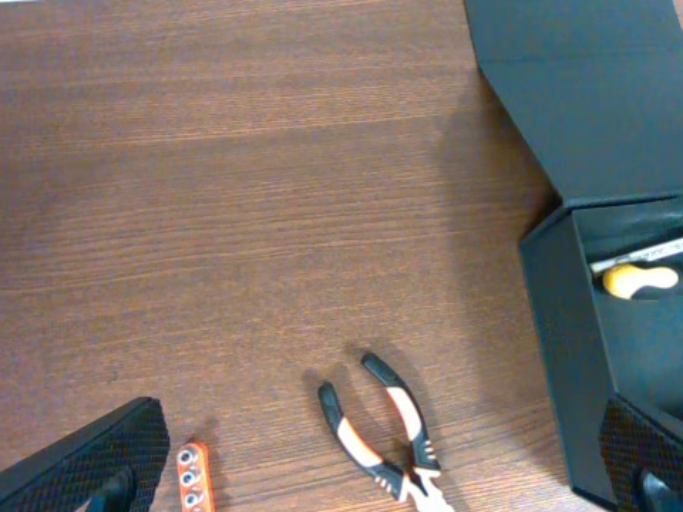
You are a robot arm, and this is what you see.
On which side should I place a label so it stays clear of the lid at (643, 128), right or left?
Left

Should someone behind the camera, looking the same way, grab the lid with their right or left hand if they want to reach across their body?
Left

